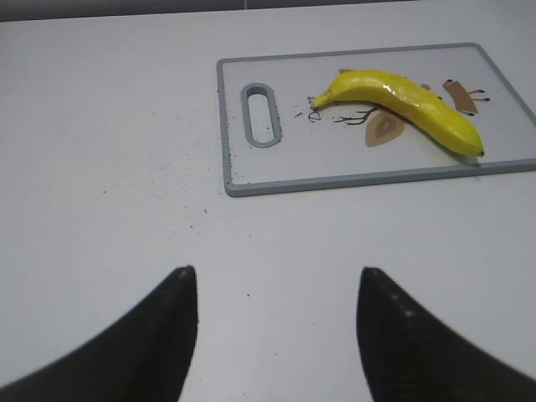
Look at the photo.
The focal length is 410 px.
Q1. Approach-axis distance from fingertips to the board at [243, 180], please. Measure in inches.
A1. 11.6

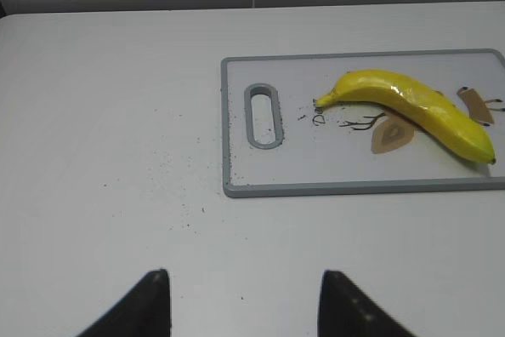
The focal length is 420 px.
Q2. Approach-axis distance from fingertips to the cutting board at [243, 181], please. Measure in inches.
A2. 11.7

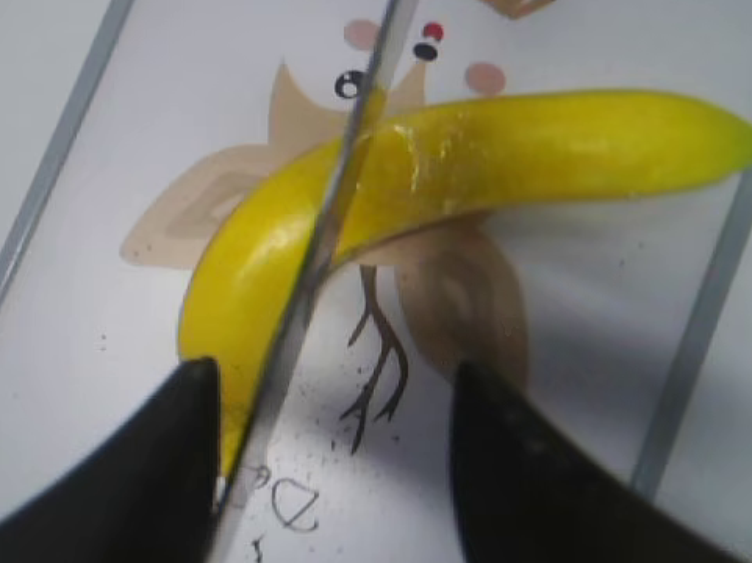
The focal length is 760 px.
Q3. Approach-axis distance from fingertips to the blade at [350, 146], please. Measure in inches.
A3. 4.6

